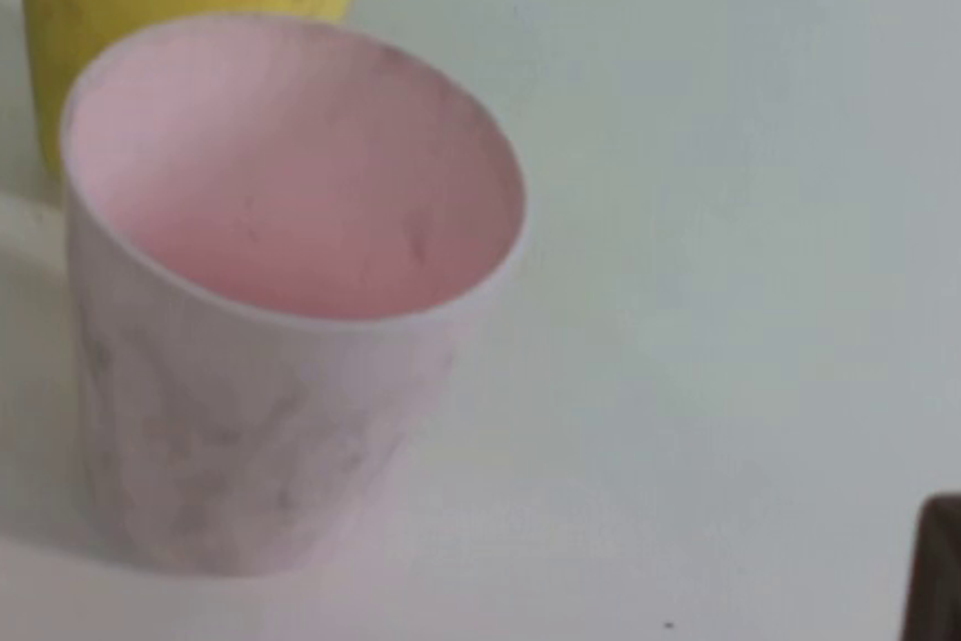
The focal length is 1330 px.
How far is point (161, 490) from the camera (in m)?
0.222
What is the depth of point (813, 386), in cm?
32.8
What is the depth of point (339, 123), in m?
0.245
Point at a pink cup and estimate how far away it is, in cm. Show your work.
Location: (296, 208)
Endpoints: (286, 17), (311, 558)
Apparent size = √((311 − 286)² + (558 − 17)²) = 542 px
Physical size ≈ 9.8 cm
Depth = focal length × physical size / apparent size = 1330 × 9.8 / 542 = 24.0 cm
